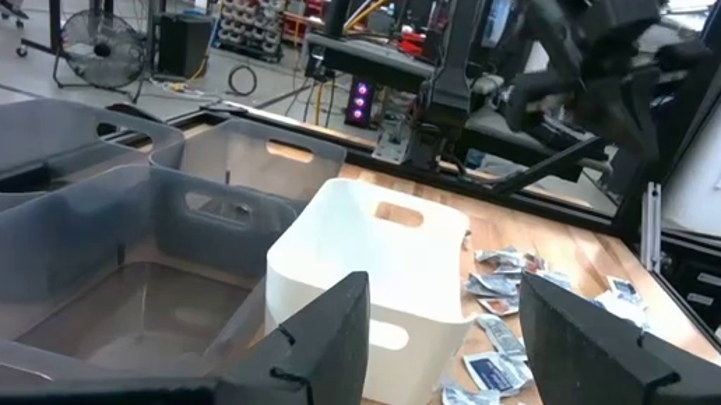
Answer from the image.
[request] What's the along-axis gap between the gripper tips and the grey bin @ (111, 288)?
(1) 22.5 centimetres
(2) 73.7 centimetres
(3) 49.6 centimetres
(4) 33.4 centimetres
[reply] (1)
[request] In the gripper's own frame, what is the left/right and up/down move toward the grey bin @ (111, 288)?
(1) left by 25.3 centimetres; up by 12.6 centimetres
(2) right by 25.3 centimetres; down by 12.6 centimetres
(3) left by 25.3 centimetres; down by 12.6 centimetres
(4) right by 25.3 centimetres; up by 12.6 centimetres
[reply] (3)
